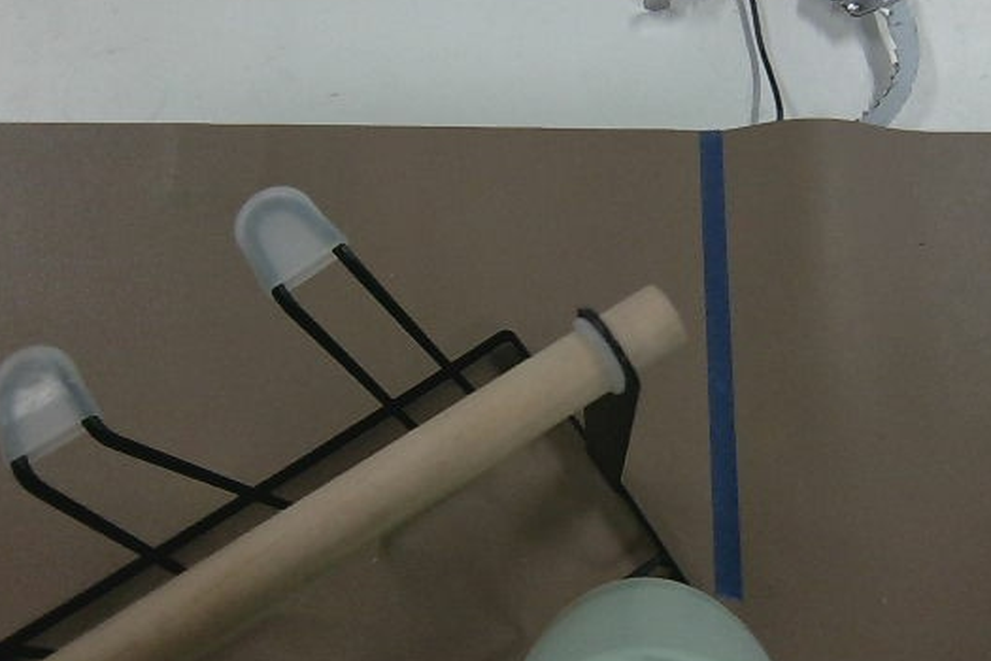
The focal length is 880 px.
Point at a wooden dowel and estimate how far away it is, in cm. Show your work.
Position in the image: (185, 616)
Opposite edges: (272, 519), (308, 579)
Span in pixels = √((308 − 272)² + (579 − 519)²) = 70 px
Actual span ≈ 1.3 cm
Depth = focal length × actual span / span in pixels = 880 × 1.3 / 70 = 16.3 cm
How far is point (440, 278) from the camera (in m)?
0.362
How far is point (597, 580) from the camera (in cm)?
32.1
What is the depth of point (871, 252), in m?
0.368
